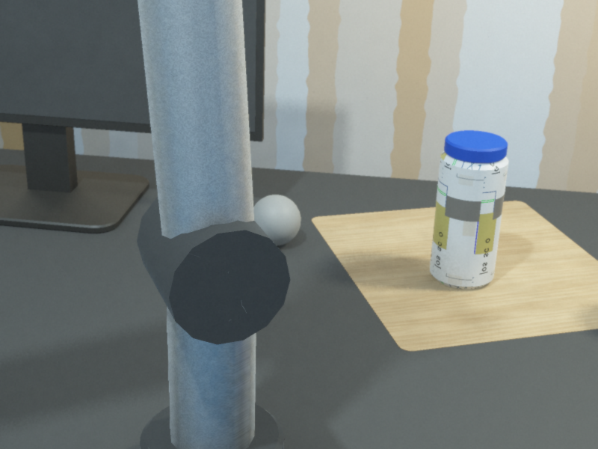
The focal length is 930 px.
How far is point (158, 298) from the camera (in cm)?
92.6
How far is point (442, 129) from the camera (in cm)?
143.0
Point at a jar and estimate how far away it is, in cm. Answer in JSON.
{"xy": [469, 209], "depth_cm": 92.2}
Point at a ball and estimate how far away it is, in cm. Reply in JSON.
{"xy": [277, 218], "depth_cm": 101.4}
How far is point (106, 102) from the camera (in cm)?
108.1
